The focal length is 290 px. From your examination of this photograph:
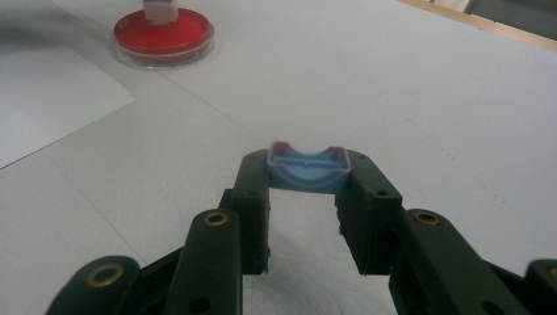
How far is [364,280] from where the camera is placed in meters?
0.126

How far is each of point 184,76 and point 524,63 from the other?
0.312 metres

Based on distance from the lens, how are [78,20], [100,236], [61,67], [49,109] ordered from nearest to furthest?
[100,236] → [49,109] → [61,67] → [78,20]

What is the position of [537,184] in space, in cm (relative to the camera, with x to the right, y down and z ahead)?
(15.7, 1.6, 17.1)

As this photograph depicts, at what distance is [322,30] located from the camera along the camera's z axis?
0.921 ft

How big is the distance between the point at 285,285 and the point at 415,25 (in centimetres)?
30.9

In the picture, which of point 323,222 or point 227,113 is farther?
point 227,113

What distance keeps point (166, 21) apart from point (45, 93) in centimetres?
10.3

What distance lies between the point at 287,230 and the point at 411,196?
0.074m

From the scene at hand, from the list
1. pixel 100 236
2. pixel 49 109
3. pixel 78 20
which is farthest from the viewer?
pixel 78 20

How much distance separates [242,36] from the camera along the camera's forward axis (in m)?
0.261

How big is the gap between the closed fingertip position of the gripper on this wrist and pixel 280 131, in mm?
76

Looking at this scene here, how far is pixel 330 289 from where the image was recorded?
0.122 metres

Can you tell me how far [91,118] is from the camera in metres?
0.178

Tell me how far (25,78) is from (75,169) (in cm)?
10.1

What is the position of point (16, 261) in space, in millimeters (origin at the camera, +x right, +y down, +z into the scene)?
(-110, 44, 119)

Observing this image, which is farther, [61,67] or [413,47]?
[413,47]

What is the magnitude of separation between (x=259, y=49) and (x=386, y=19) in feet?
0.529

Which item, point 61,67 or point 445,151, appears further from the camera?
point 61,67

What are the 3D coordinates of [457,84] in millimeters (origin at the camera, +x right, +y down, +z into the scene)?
(151, -61, 236)

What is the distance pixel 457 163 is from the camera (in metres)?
0.177

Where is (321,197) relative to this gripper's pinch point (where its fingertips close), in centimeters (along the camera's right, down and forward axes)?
(1.4, 1.3, 4.0)

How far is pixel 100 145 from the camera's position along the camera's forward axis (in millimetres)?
165

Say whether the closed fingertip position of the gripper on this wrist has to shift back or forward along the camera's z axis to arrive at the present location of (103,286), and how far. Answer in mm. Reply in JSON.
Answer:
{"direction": "back", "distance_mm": 60}

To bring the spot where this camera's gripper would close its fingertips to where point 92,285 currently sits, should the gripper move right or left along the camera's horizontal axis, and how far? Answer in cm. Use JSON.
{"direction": "left", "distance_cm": 4.3}

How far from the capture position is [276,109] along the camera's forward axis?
0.197 m

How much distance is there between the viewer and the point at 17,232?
0.127 metres
